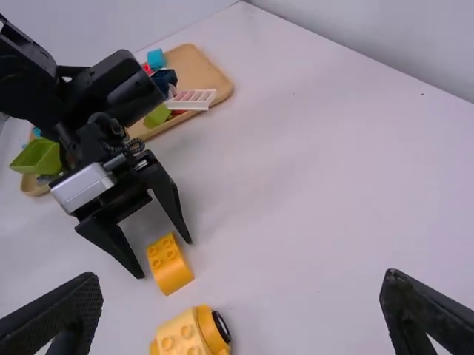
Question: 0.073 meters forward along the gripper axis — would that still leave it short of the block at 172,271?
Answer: yes

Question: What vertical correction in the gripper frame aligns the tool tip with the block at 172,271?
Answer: It's 125 millimeters down.

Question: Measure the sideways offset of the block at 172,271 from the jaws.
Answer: Around 64 millimeters left.

